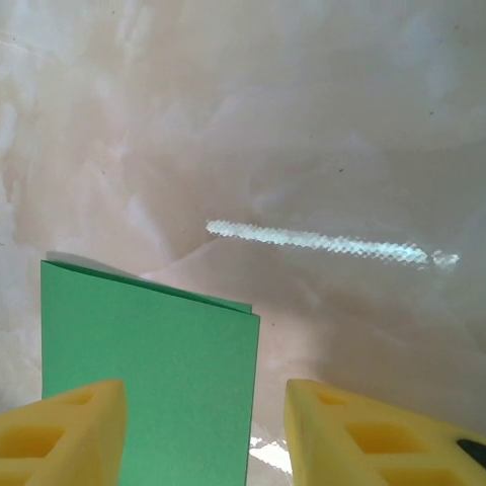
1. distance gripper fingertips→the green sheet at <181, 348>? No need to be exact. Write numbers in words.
Three centimetres
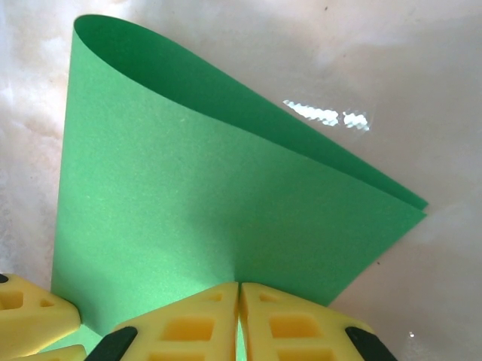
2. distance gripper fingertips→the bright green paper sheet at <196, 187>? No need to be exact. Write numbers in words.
Four centimetres
